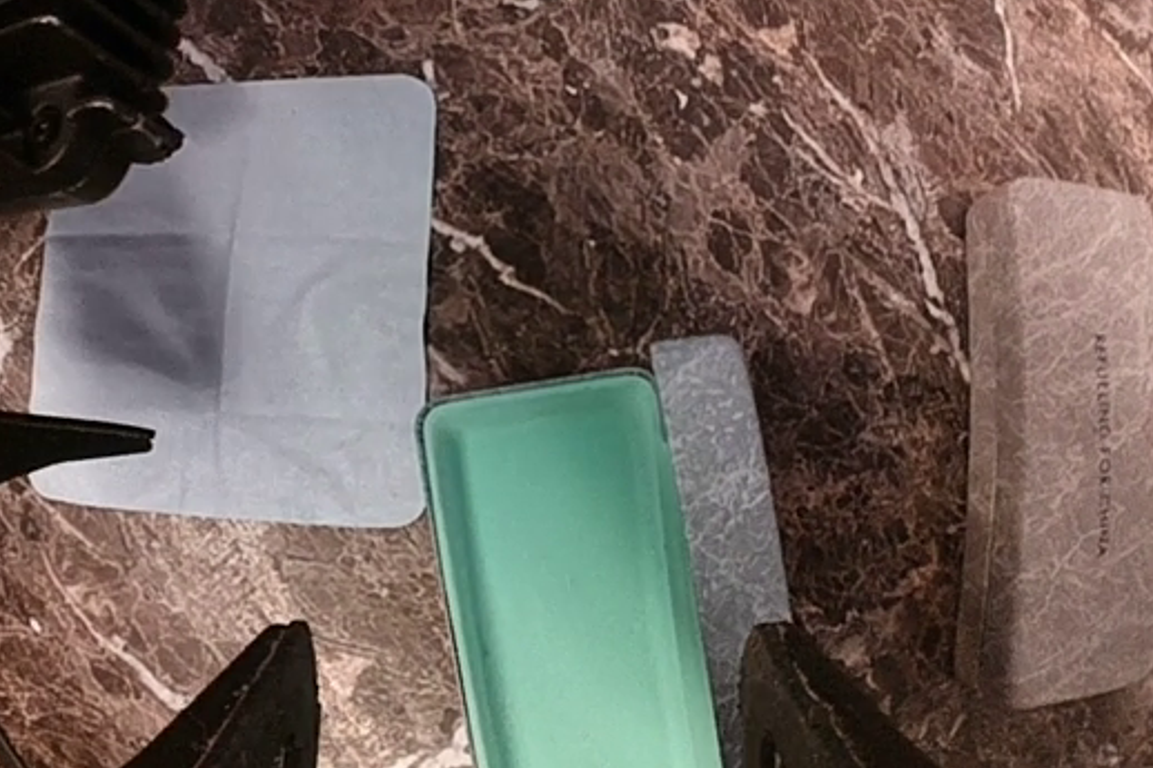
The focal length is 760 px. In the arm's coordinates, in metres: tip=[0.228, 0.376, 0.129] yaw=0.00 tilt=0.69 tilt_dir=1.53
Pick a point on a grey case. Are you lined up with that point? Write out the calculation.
Grey case: at (1069, 450)
Where the gripper would land, going straight down: (516, 564)
Gap right in the image ≈ 0.158 m
Gap up in the image ≈ 0.022 m
Image right, in the arm's axes = (cos(yaw), sin(yaw)) = (cos(0.00), sin(0.00)) = (1.000, 0.000)
Image up, in the arm's axes = (-sin(yaw), cos(yaw)) = (0.000, 1.000)
Move = gap right · image right + gap up · image up = 0.158 · (1.000, 0.000) + 0.022 · (0.000, 1.000) = (0.158, 0.022) m
New position = tip + move = (0.228, 0.376) + (0.158, 0.022) = (0.386, 0.398) m
Distance to move = √(0.158² + 0.022²) = 0.160 m
Lined up (within 0.02 m)? 0.160 ≥ 0.02, so no
